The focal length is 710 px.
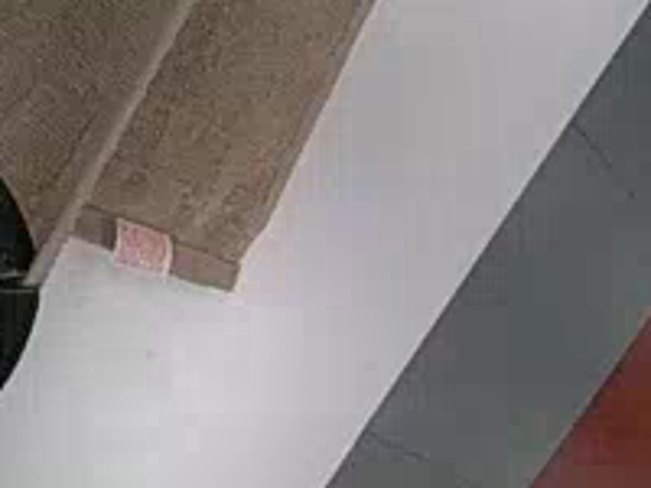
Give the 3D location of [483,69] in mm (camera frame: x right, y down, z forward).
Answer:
(84, -94, 394)

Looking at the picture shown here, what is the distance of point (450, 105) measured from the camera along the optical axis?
1.282ft

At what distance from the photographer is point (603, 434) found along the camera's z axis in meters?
2.12

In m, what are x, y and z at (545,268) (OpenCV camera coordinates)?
(0.523, 0.061, 1.737)

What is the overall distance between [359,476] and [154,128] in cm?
145.9

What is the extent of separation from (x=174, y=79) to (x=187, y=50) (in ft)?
0.04

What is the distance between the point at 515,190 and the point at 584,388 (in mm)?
1720

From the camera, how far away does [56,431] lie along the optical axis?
0.33 m

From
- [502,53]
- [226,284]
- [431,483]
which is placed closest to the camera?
[226,284]

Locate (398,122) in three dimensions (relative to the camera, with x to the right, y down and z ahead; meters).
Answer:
(0.037, -0.063, 0.377)

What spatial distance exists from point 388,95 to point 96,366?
0.655 feet

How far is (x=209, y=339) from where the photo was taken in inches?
14.20

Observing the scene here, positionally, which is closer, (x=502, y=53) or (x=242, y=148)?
(x=242, y=148)

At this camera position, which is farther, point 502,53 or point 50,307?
point 502,53

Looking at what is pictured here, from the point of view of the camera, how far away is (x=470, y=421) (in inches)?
70.15

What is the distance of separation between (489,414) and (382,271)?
59.67 inches

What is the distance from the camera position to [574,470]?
6.924ft

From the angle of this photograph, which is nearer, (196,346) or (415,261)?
(196,346)

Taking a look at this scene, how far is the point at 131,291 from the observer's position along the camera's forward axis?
33.1cm

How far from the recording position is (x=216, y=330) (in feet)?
1.19

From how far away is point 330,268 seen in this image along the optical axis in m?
0.39

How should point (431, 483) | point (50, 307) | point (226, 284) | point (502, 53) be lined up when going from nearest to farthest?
1. point (50, 307)
2. point (226, 284)
3. point (502, 53)
4. point (431, 483)

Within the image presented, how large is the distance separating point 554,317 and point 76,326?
1649 millimetres
